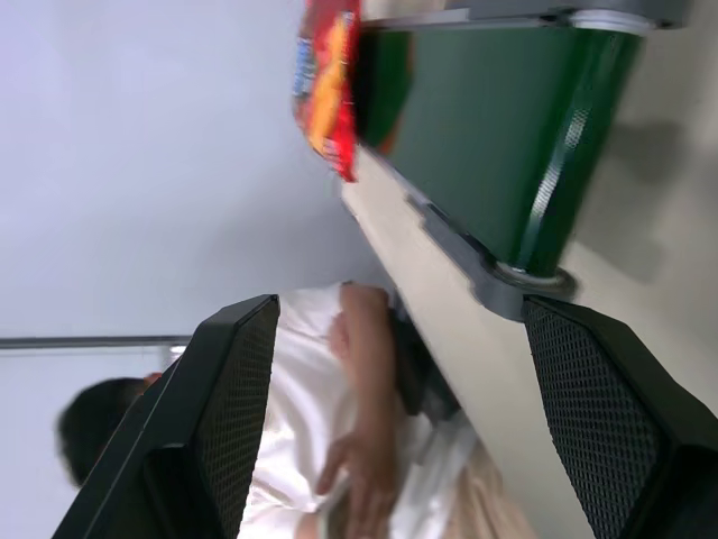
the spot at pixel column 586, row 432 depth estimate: 7.7 cm
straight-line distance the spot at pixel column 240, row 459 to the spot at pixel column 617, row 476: 6.0 cm
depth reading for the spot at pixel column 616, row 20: 11.0 cm
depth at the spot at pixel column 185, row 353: 7.2 cm
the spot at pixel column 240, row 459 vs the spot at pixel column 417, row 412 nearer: The spot at pixel column 240, row 459
